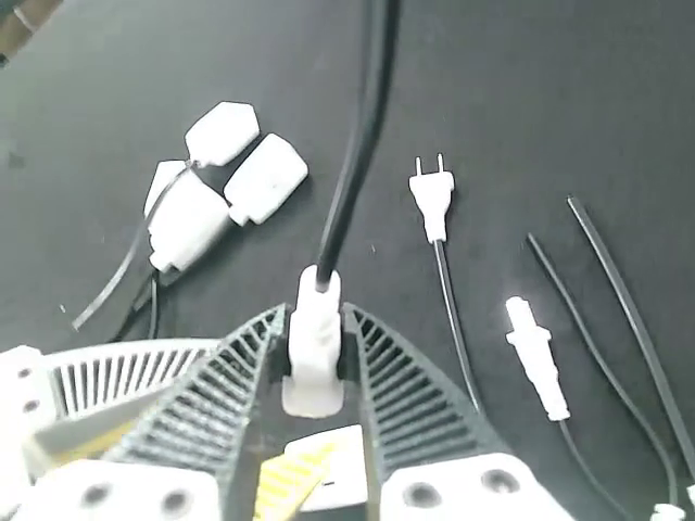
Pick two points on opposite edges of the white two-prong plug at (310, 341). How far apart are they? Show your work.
Actual span ~ 1.3 cm
Edge pixels: (288, 341), (341, 341)
Span in pixels = 341 - 288 = 53 px
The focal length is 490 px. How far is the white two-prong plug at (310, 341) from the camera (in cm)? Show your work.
Distance from the camera = focal length * actual span / span in pixels = 490 * 1.3 / 53 = 12.0 cm
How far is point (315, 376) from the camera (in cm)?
12.0
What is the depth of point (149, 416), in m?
0.089
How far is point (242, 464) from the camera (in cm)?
8.6
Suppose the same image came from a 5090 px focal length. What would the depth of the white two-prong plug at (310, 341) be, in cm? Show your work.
Distance from the camera = focal length * actual span / span in pixels = 5090 * 1.3 / 53 = 124.8 cm
